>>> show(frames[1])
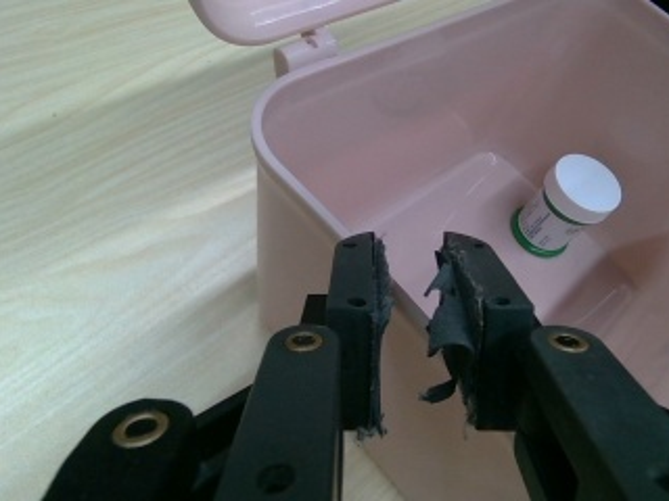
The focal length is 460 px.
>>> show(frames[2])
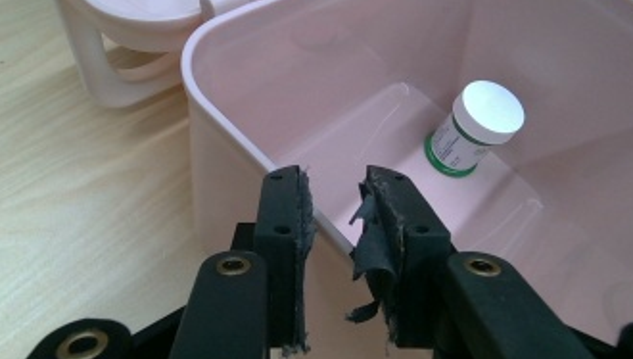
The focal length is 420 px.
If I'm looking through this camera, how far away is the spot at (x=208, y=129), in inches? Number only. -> 4
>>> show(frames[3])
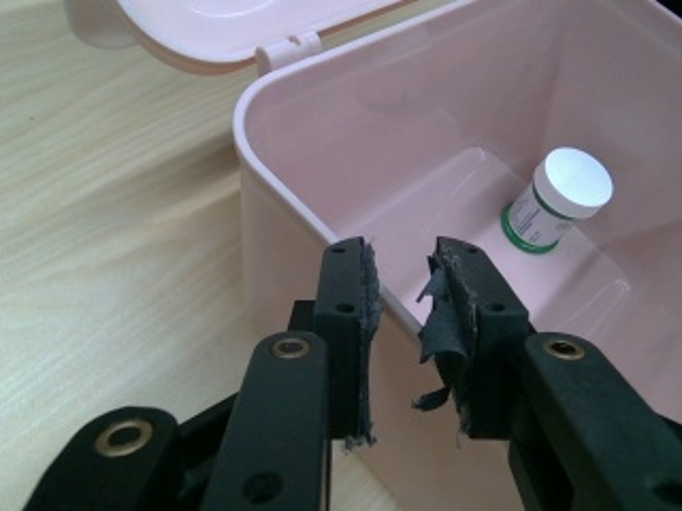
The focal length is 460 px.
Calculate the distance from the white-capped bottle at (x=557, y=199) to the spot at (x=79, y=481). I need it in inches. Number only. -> 9
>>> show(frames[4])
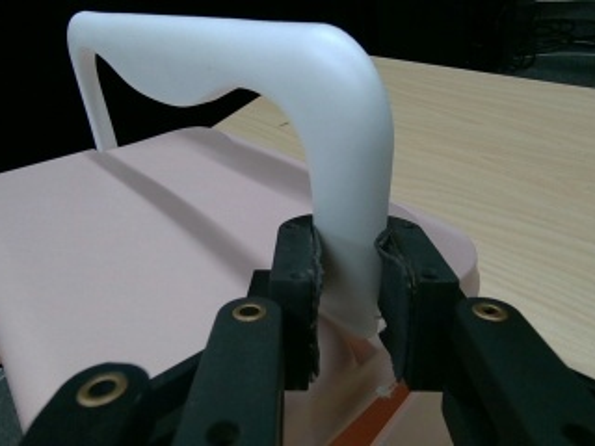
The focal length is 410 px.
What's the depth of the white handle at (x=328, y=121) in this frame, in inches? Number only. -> 3
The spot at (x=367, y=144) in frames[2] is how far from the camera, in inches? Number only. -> 11
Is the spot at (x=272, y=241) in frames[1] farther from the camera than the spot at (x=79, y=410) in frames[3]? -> no
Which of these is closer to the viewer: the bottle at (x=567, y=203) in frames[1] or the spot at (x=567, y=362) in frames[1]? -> spot at (x=567, y=362) in frames[1]
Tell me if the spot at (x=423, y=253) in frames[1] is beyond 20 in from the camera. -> no
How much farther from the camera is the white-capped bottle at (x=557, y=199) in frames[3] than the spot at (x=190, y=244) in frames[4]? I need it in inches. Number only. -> 3
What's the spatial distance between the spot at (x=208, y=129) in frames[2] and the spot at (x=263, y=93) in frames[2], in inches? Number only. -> 3
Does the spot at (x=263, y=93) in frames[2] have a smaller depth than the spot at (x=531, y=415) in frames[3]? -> no
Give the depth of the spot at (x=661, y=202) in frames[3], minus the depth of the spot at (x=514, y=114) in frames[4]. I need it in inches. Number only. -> -8
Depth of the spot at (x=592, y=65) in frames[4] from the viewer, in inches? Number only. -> 62
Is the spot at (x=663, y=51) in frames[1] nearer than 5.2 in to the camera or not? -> no
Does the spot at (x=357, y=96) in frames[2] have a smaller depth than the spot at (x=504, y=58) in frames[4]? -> yes
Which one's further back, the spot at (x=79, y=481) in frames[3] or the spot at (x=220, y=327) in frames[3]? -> spot at (x=220, y=327) in frames[3]
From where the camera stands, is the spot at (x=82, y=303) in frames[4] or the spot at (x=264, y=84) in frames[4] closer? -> spot at (x=264, y=84) in frames[4]
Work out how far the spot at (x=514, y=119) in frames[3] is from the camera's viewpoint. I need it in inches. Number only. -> 11
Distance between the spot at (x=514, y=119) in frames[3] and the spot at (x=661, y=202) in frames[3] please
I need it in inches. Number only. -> 4
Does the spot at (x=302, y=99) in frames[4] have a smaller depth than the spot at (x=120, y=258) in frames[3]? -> yes
